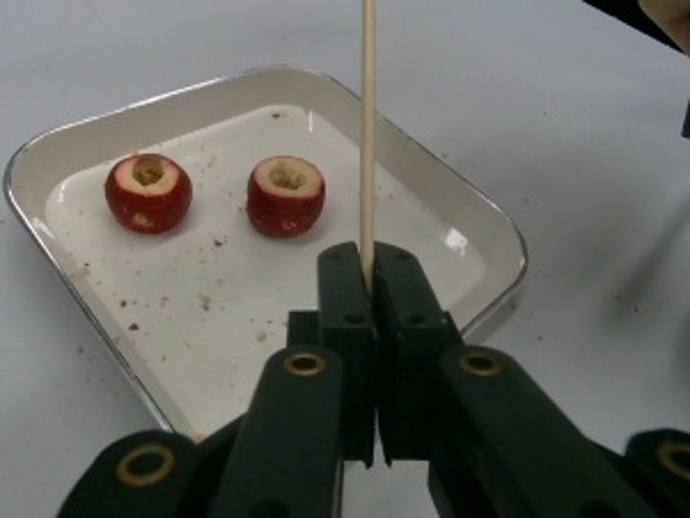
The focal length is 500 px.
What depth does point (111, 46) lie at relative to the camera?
0.806 ft

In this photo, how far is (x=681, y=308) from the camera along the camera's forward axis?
223mm

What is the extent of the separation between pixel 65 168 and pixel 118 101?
0.055 m

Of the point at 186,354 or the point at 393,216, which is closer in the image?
the point at 186,354

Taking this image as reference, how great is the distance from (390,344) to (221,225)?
0.403 feet

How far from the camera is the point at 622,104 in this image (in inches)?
13.11

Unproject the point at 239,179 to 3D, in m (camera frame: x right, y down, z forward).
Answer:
(-0.044, -0.033, 0.203)

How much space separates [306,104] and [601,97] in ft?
0.683

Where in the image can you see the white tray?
[466, 216]

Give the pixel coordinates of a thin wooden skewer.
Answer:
(370, 120)

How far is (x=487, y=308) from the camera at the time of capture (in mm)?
172

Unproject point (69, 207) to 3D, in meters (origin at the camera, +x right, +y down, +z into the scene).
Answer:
(-0.101, -0.019, 0.175)

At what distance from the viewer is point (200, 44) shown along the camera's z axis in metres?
0.265

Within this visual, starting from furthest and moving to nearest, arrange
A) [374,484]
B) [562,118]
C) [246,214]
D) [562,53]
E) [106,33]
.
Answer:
[562,53]
[562,118]
[106,33]
[246,214]
[374,484]

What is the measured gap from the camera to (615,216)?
25.4 centimetres

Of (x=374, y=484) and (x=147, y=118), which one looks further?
(x=147, y=118)

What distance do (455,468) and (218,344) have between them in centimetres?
10.3

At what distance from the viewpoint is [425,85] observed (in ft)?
0.960

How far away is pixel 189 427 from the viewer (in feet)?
0.447
